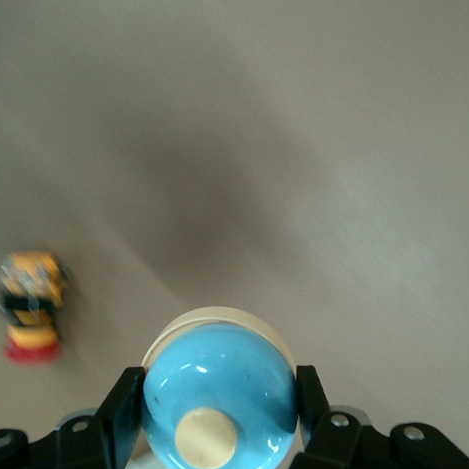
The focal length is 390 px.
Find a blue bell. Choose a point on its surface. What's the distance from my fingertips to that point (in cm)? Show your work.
Where the fingertips would meet: pixel (219, 382), depth ≈ 16.4 cm
Blue bell: pixel (220, 401), depth ≈ 12.4 cm
Ahead = object depth - fingertip depth = 12.4 - 16.4 = -4.0 cm
Right of the fingertips ≈ 0.3 cm
Down from the fingertips ≈ -0.8 cm
Straight-line distance = √(ahead² + right² + down²) = √((-4.0)² + 0.3² + (-0.8)²) = 4.1 cm
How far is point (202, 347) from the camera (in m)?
0.134
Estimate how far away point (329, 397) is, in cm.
30.0
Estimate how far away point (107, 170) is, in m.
0.283
